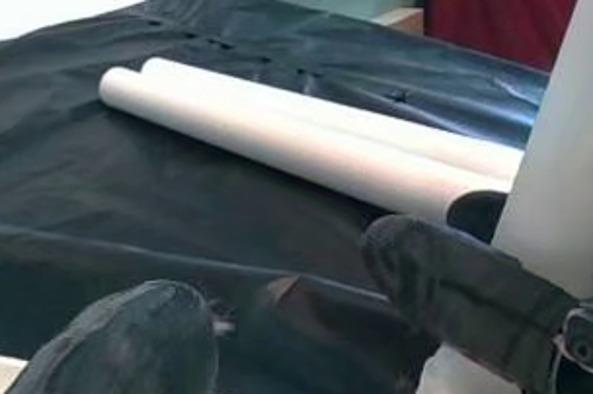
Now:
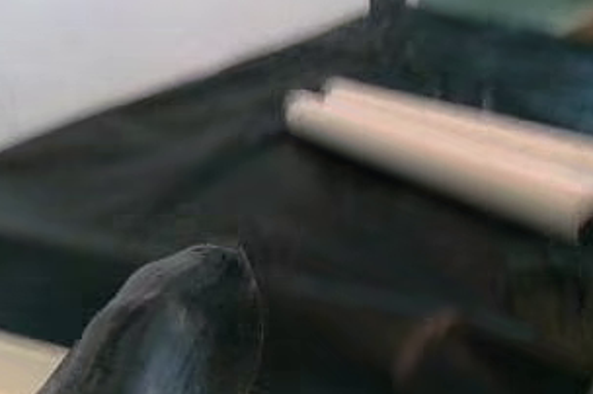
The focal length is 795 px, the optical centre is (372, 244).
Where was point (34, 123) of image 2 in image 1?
out of view
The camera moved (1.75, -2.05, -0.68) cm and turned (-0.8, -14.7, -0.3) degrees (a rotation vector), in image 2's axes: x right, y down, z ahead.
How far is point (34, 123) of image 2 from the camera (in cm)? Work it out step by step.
Same point in image 1: out of view, so can't triangulate
Depth by eye ≈ 55.2 cm
